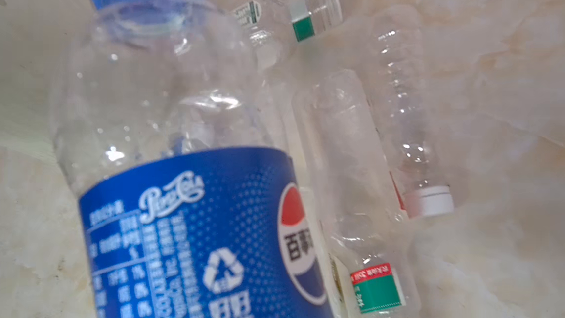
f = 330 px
### which way must the green-and-white label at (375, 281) travel sideways to end up centred in the photo?
A: left
B: right
A

### Check this for me: is the green-and-white label narrower than 2 cm?
A: No
B: Yes
A

